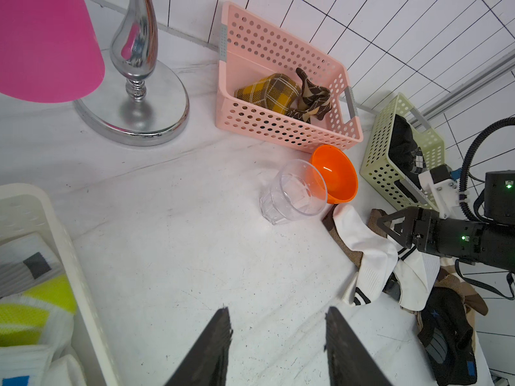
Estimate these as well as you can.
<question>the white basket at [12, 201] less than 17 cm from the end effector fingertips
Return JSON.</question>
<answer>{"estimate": false}</answer>
